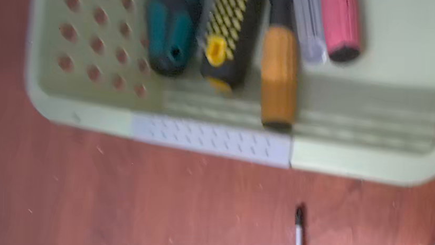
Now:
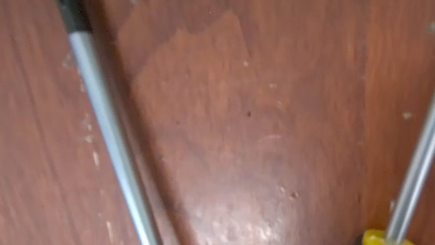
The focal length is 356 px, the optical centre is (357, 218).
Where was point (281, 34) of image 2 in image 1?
[366, 238]
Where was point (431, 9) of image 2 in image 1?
[420, 241]
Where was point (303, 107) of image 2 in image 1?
out of view
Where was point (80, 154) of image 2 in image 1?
out of view
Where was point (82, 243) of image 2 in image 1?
out of view
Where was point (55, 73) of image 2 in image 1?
[282, 234]
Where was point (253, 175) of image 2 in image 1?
out of view
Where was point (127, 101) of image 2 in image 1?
out of view
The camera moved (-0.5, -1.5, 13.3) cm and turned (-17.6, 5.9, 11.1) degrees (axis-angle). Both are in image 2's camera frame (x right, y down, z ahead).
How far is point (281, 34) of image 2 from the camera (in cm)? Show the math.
Same point in image 1: (366, 238)
Lens distortion: small, but non-square pixels can throw off triangulation
Depth ≈ 7.8 cm
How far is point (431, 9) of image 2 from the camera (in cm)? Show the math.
Same point in image 1: (420, 241)
Lens distortion: small, but non-square pixels can throw off triangulation
Depth ≈ 7.6 cm
